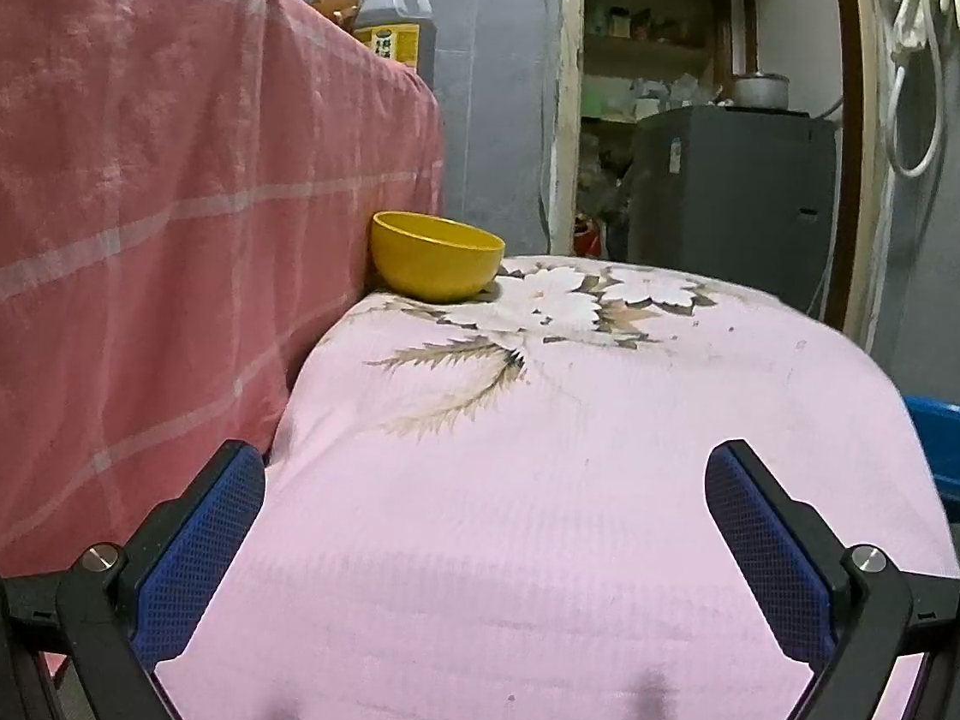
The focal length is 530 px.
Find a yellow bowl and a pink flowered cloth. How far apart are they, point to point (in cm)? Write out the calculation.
Yellow bowl: pixel (435, 255), depth ≈ 47.0 cm
Pink flowered cloth: pixel (563, 490), depth ≈ 21.4 cm
Difference in the image plane ≈ 14.1 cm
Depth difference = 47.0 − 21.4 = 25.6 cm
Straight-line distance = √(difference in the image plane² + depth difference²) = √(14.1² + 25.6²) = 29.2 cm
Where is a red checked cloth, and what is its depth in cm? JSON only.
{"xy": [46, 197], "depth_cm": 12.2}
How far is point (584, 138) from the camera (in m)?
1.99
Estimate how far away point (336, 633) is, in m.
0.14
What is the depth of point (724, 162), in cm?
122.9
